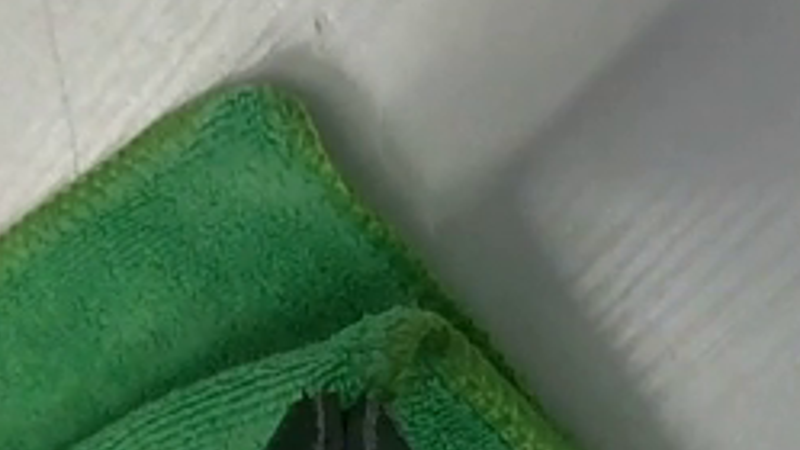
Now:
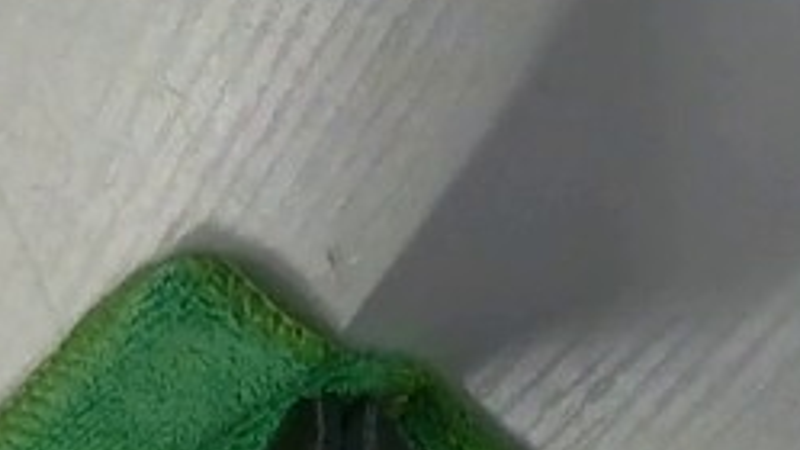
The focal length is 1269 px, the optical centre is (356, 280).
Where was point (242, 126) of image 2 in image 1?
out of view
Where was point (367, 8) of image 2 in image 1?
out of view
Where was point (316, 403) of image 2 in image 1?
on the gripper
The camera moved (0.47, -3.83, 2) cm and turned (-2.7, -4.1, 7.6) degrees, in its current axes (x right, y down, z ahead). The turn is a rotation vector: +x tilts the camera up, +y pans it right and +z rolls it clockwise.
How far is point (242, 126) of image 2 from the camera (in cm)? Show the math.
Match in image 1: out of view, so can't triangulate
Depth by eye ≈ 13.6 cm
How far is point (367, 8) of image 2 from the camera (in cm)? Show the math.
Match in image 1: out of view, so can't triangulate
Depth by eye ≈ 12.5 cm
